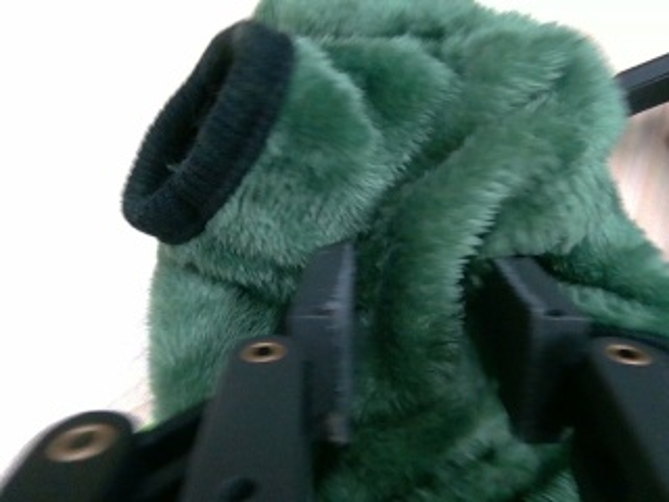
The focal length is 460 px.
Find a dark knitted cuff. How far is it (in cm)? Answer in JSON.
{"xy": [212, 128], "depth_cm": 9.1}
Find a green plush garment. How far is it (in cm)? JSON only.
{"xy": [400, 126], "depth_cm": 10.4}
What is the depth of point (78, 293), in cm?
11.5
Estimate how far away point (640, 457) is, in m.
0.052
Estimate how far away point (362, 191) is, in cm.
9.4
